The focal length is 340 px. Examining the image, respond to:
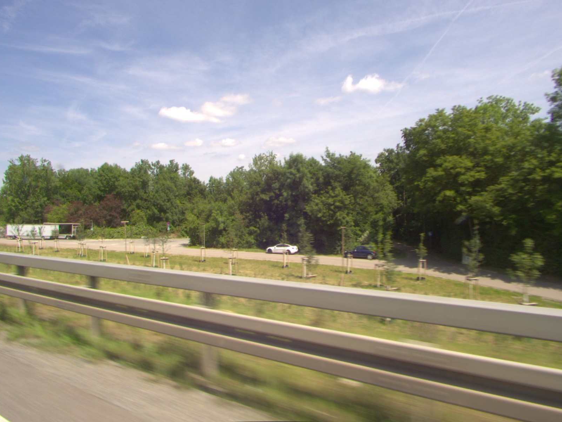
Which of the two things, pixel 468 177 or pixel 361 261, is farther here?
pixel 361 261

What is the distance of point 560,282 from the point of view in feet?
101

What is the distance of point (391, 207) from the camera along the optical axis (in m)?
52.4

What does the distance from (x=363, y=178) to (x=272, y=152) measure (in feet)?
83.8

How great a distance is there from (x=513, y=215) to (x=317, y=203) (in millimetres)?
22273

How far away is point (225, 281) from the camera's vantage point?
2587 cm

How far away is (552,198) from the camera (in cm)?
3509

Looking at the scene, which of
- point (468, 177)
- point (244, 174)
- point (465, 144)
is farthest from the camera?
point (244, 174)

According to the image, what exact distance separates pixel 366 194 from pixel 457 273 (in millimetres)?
19014

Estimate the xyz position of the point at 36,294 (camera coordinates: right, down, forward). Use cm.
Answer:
(-329, 107, 452)

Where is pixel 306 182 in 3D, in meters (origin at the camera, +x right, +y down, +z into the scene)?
(3.52, -3.74, 47.56)

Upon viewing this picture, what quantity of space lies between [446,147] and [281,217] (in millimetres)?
25541

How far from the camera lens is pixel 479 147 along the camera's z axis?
3653 centimetres

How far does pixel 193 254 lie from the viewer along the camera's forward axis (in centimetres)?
4983

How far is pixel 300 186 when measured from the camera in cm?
5045

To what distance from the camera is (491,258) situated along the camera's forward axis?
3629cm

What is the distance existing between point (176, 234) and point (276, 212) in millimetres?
33827

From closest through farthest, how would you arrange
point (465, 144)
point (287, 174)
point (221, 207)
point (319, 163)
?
point (465, 144)
point (287, 174)
point (319, 163)
point (221, 207)

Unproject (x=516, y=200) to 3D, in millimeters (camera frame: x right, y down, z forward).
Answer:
(22223, -979, 33177)

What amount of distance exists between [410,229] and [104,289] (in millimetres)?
61418

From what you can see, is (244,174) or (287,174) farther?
(244,174)

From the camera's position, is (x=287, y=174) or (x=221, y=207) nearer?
(x=287, y=174)

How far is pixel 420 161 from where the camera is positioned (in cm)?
4404
